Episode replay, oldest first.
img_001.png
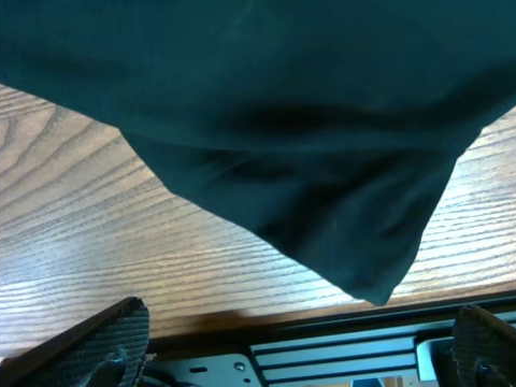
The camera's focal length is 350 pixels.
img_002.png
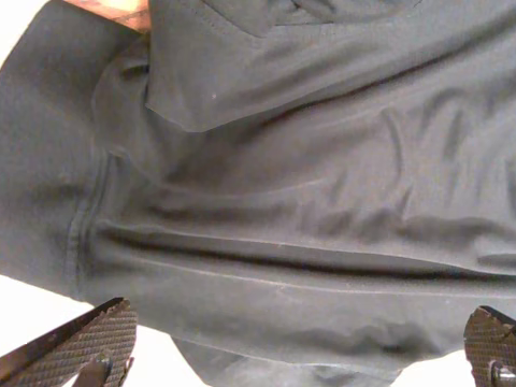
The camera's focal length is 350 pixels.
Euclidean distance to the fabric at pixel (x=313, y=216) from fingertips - 170 mm
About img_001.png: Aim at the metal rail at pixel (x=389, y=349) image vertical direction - Down
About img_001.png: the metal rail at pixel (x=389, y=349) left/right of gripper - Right
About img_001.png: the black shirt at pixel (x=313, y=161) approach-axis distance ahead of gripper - 130 mm
